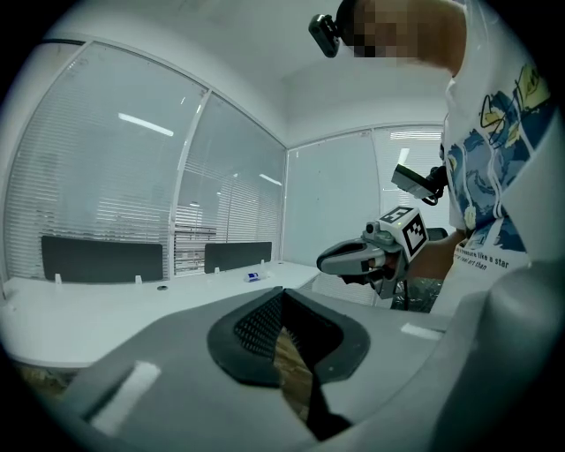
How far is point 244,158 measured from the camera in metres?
1.231

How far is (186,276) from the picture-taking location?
2.643 feet

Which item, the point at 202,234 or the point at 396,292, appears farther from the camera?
the point at 202,234

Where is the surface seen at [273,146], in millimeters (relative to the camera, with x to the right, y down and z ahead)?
(-119, -1014, 1581)

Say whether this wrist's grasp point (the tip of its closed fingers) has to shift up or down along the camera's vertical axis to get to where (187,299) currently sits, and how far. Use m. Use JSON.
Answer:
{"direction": "down", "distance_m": 0.331}

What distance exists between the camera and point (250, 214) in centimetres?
133.2

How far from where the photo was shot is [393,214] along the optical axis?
0.611ft

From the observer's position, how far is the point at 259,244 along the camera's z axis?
137.4 centimetres

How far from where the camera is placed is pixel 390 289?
19.0cm

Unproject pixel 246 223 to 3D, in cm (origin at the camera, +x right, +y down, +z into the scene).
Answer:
(-35.4, -1.2, 129.4)

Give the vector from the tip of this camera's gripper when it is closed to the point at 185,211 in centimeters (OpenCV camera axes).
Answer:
(-70.1, -15.1, 72.2)

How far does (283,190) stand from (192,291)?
1.518 m

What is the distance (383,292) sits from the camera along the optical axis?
0.192m

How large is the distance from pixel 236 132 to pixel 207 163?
48.1 centimetres

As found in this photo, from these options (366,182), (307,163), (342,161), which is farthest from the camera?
(307,163)

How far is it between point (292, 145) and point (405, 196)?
1528 mm

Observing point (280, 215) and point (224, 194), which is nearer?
point (224, 194)

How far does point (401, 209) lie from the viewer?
0.181 metres

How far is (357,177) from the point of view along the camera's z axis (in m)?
1.241

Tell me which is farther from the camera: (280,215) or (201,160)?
(280,215)

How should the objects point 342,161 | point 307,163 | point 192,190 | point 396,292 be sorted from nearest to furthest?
point 396,292
point 192,190
point 342,161
point 307,163

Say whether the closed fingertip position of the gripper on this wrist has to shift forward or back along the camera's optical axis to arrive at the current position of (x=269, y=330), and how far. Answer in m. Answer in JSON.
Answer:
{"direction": "back", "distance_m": 0.027}

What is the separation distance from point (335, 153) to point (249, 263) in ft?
5.117

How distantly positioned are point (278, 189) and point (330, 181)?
656 mm

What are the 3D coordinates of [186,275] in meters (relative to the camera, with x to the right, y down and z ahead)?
(-0.696, 0.371, 0.813)

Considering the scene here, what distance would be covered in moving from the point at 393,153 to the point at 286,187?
1.325 m

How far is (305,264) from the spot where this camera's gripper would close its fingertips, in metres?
1.484
